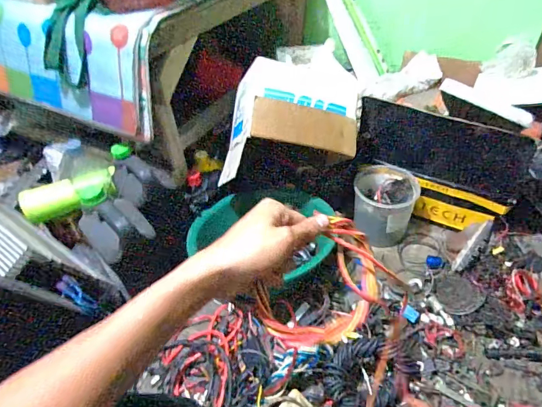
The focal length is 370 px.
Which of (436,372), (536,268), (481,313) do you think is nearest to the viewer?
(436,372)

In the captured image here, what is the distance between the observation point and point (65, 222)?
3.283 feet

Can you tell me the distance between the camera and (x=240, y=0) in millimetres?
944

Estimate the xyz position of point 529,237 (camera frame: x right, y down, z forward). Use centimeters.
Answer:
(69.1, 8.9, 96.5)

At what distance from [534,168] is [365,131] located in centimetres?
44.7

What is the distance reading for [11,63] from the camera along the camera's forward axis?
2.914ft

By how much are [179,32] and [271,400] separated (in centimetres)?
74.3

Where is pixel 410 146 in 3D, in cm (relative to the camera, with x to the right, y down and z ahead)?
(38.3, -15.7, 100.0)

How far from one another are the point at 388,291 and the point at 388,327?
0.111m

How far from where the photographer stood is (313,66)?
47.09 inches

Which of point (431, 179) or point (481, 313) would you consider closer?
point (481, 313)

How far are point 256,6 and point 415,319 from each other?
0.893 meters

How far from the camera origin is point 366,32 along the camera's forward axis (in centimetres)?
112.6

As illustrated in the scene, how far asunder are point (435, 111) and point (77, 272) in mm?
925

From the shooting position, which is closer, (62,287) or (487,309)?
(62,287)

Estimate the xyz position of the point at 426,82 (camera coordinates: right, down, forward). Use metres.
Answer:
(0.469, -0.362, 1.091)

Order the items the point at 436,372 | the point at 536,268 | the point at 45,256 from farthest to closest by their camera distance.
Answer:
the point at 536,268 → the point at 436,372 → the point at 45,256

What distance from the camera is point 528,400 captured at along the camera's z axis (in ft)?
2.320

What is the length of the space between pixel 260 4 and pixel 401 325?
0.897m

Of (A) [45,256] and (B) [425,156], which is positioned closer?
(A) [45,256]

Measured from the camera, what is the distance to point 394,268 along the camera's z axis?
0.960 metres

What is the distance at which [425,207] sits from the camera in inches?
41.25

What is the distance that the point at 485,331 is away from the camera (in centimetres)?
80.6
